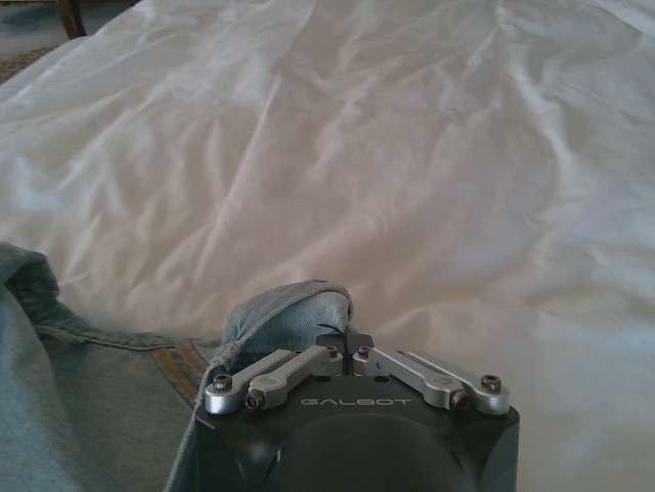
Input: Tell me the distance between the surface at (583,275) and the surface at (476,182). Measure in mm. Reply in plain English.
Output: Estimated: 140 millimeters.
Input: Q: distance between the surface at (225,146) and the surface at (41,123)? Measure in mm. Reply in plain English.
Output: They're about 288 millimeters apart.
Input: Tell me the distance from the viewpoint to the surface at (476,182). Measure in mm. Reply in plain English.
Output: Close to 433 millimeters.
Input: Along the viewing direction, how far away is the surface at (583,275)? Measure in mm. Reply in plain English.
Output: Its depth is about 356 millimeters.
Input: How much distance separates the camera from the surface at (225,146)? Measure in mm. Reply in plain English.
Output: Roughly 502 millimeters.
